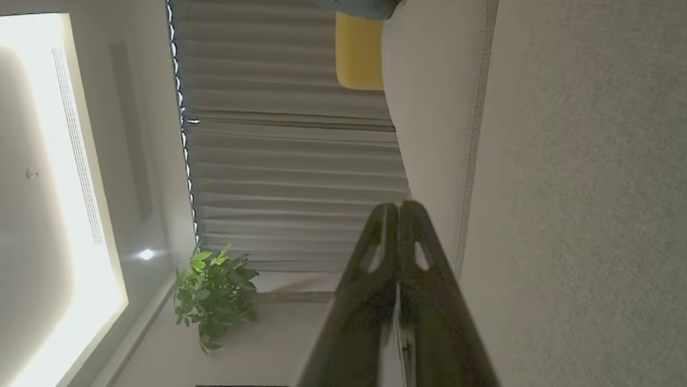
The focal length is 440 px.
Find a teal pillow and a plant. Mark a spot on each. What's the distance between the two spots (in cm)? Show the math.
Teal pillow: at (369, 3), depth ~ 179.1 cm
Plant: at (215, 290), depth ~ 350.2 cm
Difference in the image plane ~ 210.3 cm
Depth difference = 350.2 - 179.1 = 171.1 cm
Straight-line distance = sqrt(difference in the image plane**2 + depth difference**2) = sqrt(210.3**2 + 171.1**2) = 271.1 cm
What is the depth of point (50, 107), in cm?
260.4
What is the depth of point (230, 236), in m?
4.297
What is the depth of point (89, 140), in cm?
293.0
